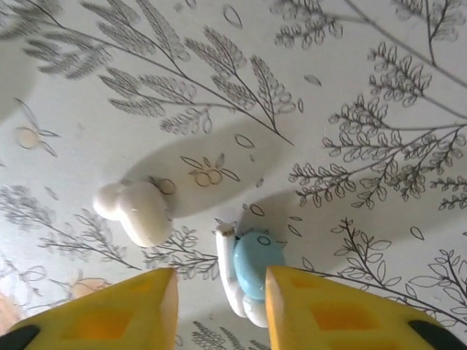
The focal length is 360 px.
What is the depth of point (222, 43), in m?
0.105
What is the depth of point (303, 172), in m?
0.112
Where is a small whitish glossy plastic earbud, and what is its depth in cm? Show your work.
Pixel: (136, 205)
Edges: (107, 184), (169, 234)
Apparent size = √((169 - 107)² + (234 - 184)²) = 80 px
Actual size ≈ 2.6 cm
Depth = focal length × actual size / apparent size = 360 × 2.6 / 80 = 11.7 cm
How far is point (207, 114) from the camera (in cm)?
11.1
